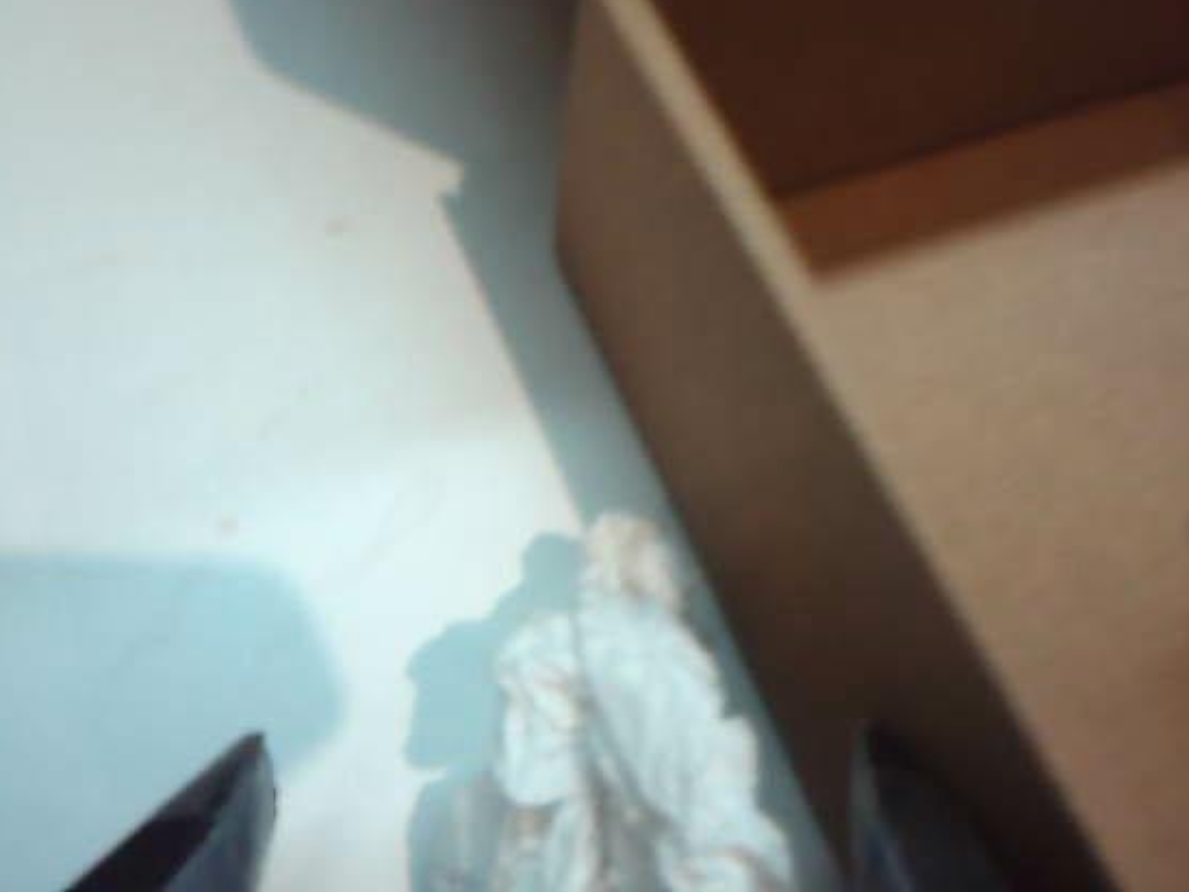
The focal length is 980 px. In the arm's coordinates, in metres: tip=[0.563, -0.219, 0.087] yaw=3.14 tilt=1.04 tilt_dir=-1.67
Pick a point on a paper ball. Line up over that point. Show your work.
Paper ball: at (619, 765)
Spot straight below the gripper: (560, 768)
Error right in the image ≈ 0.005 m
Error up in the image ≈ -0.001 m
Image right, in the arm's axes = (cos(yaw), sin(yaw)) = (cos(3.14), sin(3.14)) = (-1.000, 0.002)
Image up, in the arm's axes = (-sin(yaw), cos(yaw)) = (-0.002, -1.000)
Move = error right × image right + error up × image up = 0.005 × (-1.000, 0.002) + (-0.001) × (-0.002, -1.000) = (-0.005, 0.001) m
Goal = tip + move = (0.563, -0.219) + (-0.005, 0.001) = (0.558, -0.218) m
Distance to move = √((-0.005)² + 0.001²) = 0.005 m
Lined up before the move (within 0.02 m)? 0.005 < 0.02, so yes
